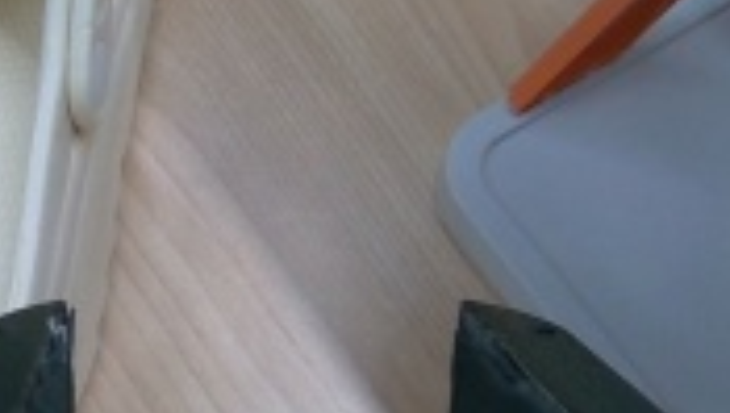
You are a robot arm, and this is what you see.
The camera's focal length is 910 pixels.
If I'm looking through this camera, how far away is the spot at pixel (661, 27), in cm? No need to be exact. 28 centimeters
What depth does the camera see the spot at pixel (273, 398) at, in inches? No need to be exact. 9 inches
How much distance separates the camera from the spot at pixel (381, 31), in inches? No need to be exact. 11 inches
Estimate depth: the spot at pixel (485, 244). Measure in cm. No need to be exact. 25 centimeters
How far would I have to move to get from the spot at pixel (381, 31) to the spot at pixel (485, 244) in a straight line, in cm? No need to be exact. 8 centimeters
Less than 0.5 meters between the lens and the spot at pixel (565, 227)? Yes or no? yes
